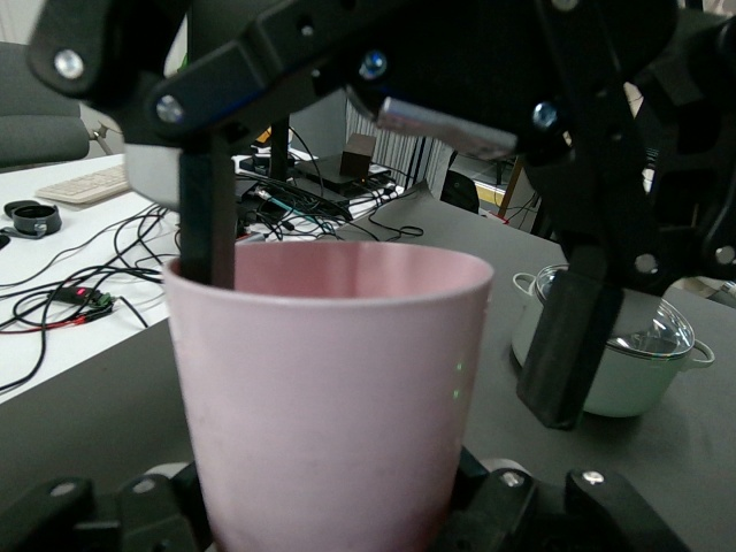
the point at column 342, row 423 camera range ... 0.080m
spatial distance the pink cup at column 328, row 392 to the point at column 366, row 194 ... 1.187m
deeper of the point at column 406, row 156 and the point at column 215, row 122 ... The point at column 406, row 156
